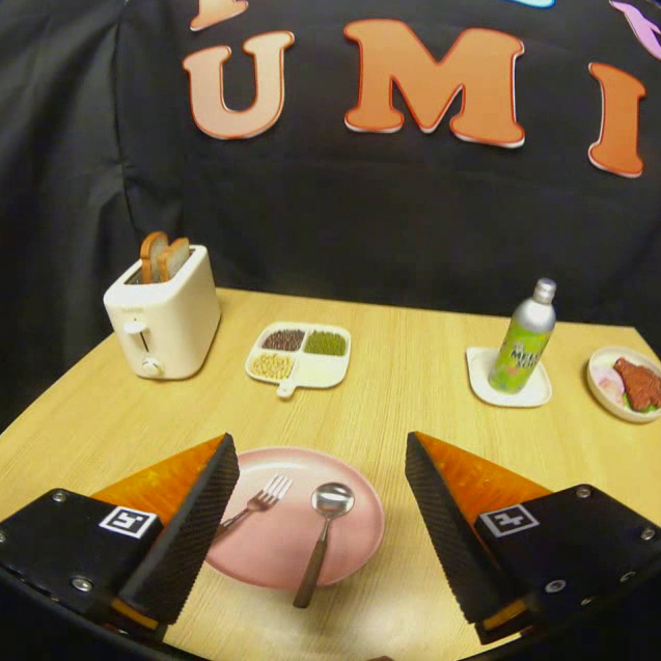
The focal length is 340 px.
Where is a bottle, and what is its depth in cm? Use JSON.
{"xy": [524, 338], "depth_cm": 38.8}
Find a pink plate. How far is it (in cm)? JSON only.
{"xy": [275, 546], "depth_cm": 24.6}
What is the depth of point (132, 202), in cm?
81.7
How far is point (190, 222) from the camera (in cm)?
84.9
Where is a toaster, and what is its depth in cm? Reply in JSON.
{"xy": [164, 322], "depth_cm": 42.3}
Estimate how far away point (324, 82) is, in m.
0.55
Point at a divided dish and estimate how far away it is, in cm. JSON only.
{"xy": [298, 353], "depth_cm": 54.5}
